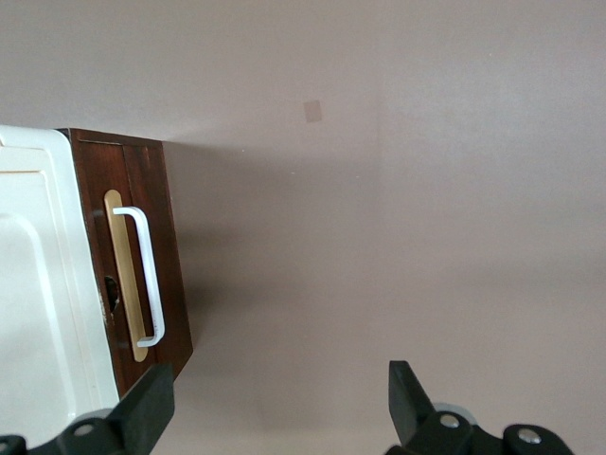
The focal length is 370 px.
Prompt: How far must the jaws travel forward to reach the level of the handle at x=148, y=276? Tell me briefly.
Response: 27 centimeters ahead.

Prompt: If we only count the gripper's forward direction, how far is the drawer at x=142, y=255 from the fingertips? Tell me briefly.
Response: About 26 centimeters, forward only.

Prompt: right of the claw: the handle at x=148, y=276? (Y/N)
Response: N

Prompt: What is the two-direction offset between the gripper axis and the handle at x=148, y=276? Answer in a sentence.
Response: The gripper should go 17 centimeters to the left and 4 centimeters down.

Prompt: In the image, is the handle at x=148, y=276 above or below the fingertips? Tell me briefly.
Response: The handle at x=148, y=276 appears above the fingertips in the image.

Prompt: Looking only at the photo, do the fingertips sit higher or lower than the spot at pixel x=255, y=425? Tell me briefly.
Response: The fingertips are higher in the photo.

